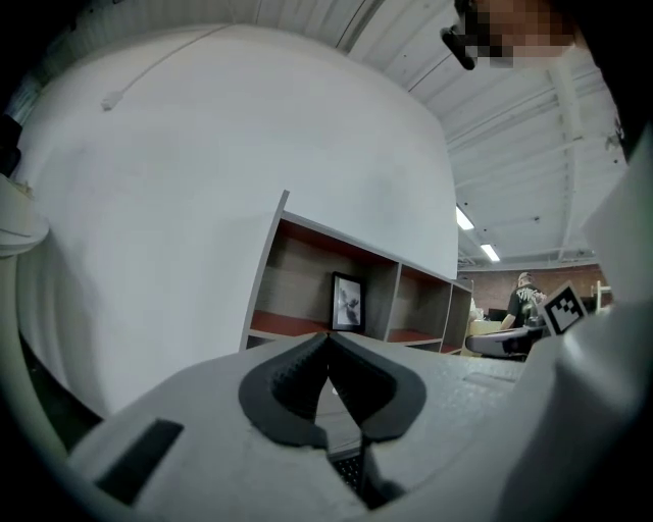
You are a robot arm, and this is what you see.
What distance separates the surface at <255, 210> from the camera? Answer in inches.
The camera is 14.6 inches from the surface at <255, 210>.

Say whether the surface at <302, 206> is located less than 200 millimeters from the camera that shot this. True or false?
false

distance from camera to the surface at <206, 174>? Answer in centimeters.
32.0 centimeters, roughly.

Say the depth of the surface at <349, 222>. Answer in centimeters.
Around 47.5 centimeters.

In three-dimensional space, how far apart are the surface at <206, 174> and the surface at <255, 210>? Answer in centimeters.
About 17.6 centimeters.

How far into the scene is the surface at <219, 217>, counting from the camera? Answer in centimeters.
33.4 centimeters, roughly.

